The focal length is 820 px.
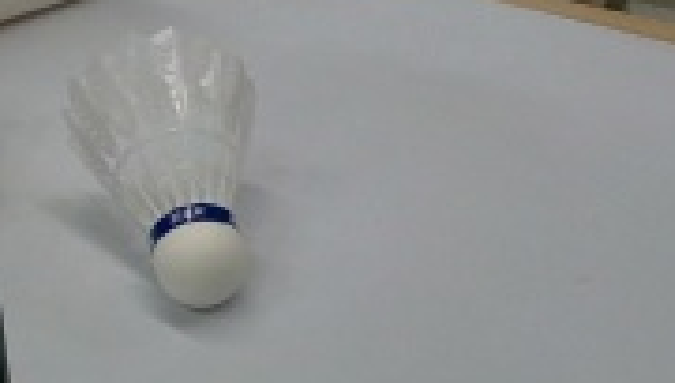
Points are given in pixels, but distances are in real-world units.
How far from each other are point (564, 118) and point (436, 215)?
0.100 metres

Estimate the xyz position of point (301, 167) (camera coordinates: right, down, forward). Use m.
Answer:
(-0.013, -0.009, 0.301)

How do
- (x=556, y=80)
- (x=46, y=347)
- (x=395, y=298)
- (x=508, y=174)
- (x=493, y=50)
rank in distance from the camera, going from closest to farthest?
(x=46, y=347) → (x=395, y=298) → (x=508, y=174) → (x=556, y=80) → (x=493, y=50)

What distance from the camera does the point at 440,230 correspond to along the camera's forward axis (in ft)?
0.875

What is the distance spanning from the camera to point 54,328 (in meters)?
0.219

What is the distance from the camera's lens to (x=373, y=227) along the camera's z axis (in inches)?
10.51

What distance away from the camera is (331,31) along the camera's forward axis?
42.6 cm

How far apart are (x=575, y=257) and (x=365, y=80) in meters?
0.150

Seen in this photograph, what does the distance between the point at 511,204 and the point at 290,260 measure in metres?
0.082

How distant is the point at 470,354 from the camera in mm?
216

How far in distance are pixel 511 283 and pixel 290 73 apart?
17.2 centimetres

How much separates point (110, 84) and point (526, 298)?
0.453ft

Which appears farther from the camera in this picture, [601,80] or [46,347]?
[601,80]

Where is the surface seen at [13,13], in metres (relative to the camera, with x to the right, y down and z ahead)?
(-0.166, -0.091, 0.416)

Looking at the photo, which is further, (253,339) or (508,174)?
(508,174)

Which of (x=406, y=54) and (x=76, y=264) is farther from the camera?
(x=406, y=54)

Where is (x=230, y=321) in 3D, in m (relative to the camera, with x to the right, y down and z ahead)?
(-0.030, 0.036, 0.225)

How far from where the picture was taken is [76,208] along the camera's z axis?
27.2cm

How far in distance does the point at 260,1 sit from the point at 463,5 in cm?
11.4

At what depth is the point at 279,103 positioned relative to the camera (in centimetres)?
34.9

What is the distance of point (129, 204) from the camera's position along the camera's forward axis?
0.239m

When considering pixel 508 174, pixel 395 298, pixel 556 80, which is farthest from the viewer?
pixel 556 80

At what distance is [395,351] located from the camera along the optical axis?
0.708ft
